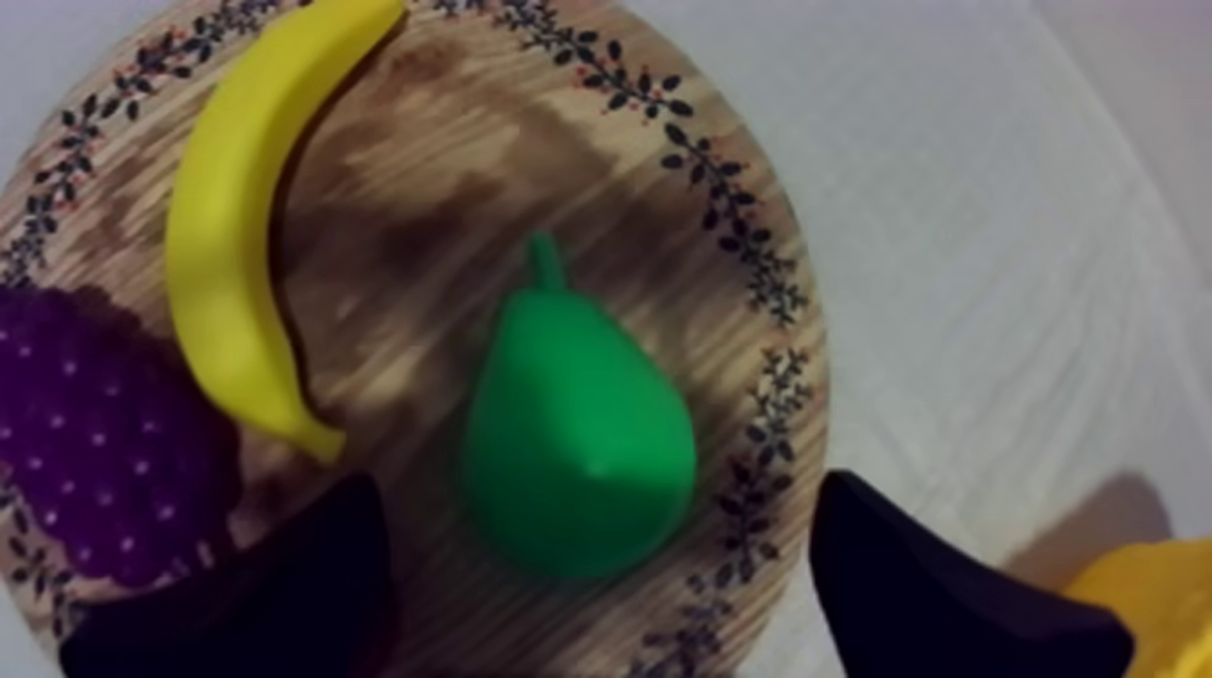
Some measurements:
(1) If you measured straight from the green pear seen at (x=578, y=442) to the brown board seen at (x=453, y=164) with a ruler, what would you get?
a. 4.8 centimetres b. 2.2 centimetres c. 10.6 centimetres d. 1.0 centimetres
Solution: c. 10.6 centimetres
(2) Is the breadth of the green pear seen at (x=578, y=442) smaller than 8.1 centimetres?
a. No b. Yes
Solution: b. Yes
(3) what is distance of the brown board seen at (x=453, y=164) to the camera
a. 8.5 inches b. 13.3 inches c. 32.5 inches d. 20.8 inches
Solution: a. 8.5 inches
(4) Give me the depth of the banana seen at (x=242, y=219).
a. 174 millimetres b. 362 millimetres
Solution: a. 174 millimetres
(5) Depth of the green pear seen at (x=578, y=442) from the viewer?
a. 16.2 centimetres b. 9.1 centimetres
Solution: a. 16.2 centimetres
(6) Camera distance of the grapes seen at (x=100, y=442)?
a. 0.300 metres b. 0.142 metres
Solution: b. 0.142 metres
